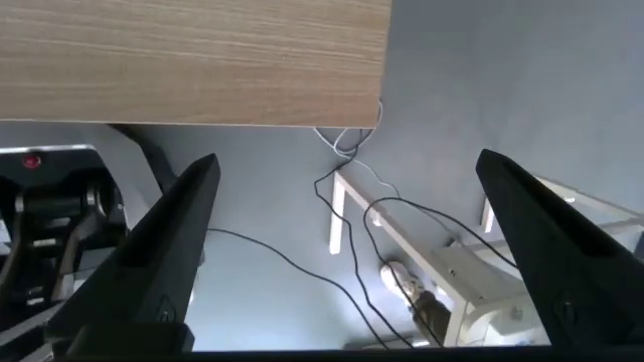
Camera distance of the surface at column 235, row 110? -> Around 1.1 feet
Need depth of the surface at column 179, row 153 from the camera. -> Around 3.5 feet
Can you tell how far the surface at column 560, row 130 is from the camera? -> Around 4.9 feet
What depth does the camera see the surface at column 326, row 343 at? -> Around 4.9 feet
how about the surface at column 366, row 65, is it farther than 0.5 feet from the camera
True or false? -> True
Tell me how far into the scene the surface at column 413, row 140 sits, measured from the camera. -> Around 4.2 feet
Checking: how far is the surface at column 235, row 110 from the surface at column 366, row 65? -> Around 0.5 feet
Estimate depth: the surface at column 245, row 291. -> Around 4.3 feet
